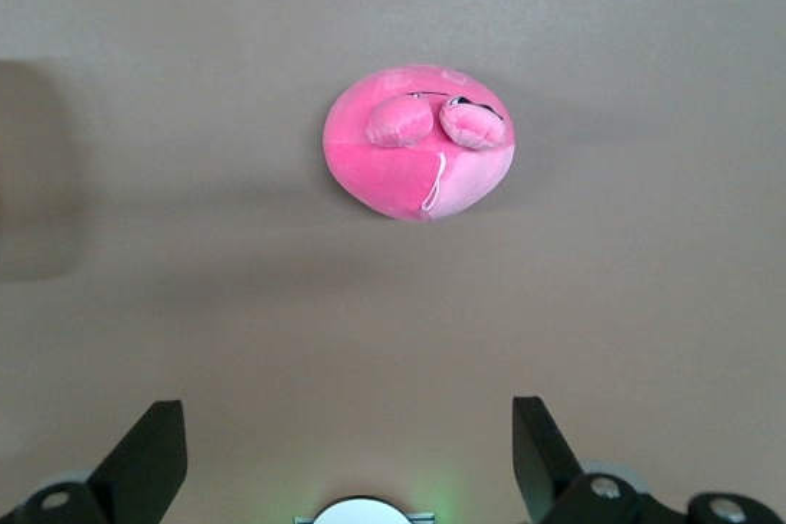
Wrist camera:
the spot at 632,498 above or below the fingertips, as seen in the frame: Below.
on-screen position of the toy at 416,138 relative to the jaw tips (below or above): Above.
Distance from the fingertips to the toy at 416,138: 308 millimetres.
